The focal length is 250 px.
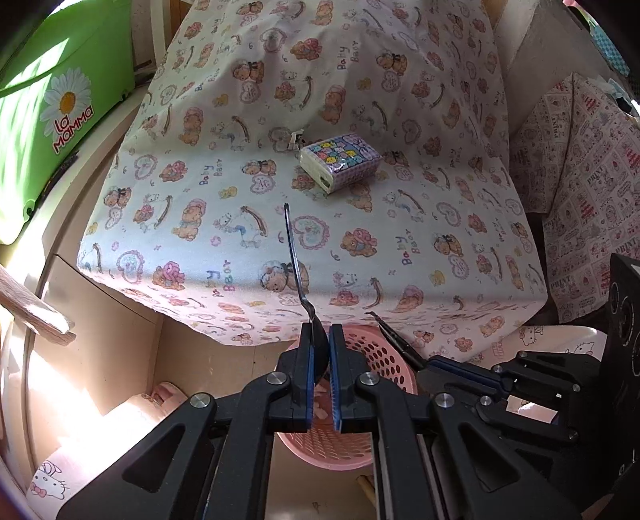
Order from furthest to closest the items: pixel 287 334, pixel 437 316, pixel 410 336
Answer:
pixel 287 334 > pixel 410 336 > pixel 437 316

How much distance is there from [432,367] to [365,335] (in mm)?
281

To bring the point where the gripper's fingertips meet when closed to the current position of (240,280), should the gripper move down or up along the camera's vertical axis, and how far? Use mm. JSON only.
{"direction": "up", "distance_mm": 25}

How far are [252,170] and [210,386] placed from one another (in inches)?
19.70

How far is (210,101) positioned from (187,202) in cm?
12.3

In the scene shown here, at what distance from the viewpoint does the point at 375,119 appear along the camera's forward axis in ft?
0.842

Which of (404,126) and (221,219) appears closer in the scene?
(221,219)

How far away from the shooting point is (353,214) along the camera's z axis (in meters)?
0.231

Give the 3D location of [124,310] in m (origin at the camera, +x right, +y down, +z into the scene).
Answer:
(-0.365, 0.082, 0.351)

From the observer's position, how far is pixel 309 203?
0.750 feet

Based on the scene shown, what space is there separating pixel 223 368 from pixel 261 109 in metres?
0.536

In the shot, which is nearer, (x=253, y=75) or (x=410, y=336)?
(x=253, y=75)

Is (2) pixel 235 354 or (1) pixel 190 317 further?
(2) pixel 235 354

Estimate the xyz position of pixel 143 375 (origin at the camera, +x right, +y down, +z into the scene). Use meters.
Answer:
(-0.402, 0.249, 0.420)

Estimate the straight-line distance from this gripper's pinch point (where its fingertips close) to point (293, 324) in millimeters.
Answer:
209

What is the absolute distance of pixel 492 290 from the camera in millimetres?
214

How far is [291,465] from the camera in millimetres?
443

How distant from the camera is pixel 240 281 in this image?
7.21 inches

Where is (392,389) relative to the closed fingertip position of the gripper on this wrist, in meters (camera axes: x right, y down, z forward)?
(0.026, 0.007, -0.057)

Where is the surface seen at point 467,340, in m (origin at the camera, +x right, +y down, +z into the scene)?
(0.243, 0.119, 0.333)

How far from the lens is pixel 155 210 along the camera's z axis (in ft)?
0.664

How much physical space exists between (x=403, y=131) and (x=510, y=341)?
376mm

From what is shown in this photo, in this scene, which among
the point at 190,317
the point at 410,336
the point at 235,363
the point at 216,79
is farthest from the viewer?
the point at 235,363

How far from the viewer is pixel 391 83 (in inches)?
8.79

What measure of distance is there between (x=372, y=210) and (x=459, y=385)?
178mm

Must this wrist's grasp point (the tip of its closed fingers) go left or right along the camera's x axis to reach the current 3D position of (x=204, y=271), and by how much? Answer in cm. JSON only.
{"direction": "left", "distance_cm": 9.1}

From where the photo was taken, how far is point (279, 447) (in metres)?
0.459
